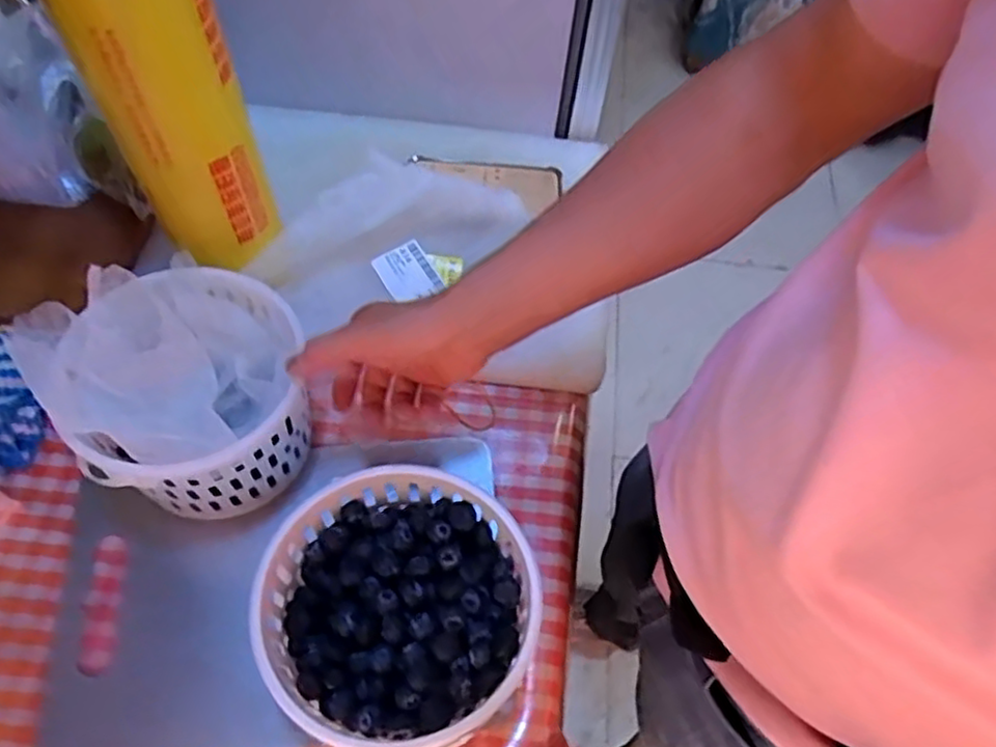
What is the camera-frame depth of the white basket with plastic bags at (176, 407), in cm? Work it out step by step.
Edge pixels: (3, 338), (302, 336)
True span across the line of sight ~ 22.7 cm
Span in the image = sqrt((302 - 3)**2 + (338 - 336)**2) = 299 px
Focal length ~ 700 px
Depth = focal length * true span / span in the image = 700 * 22.7 / 299 = 53.1 cm
